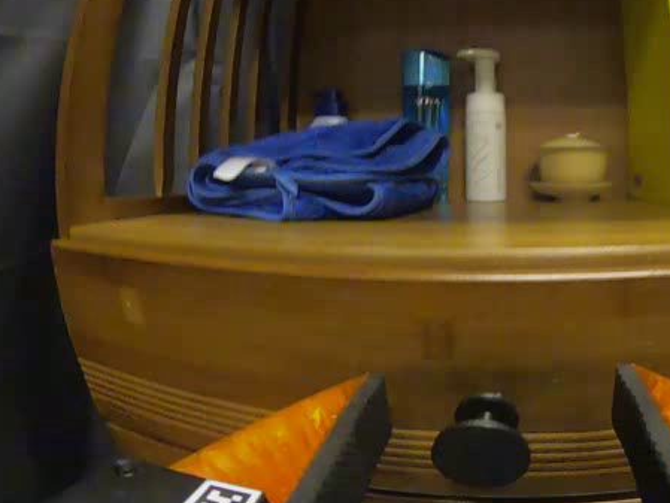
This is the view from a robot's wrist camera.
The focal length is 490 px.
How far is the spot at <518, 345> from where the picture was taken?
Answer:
8.3 in
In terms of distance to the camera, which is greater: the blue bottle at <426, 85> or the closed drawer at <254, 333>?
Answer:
the blue bottle
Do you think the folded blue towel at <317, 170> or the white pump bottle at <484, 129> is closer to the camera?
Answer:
the folded blue towel
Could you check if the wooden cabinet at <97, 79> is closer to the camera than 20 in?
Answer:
yes
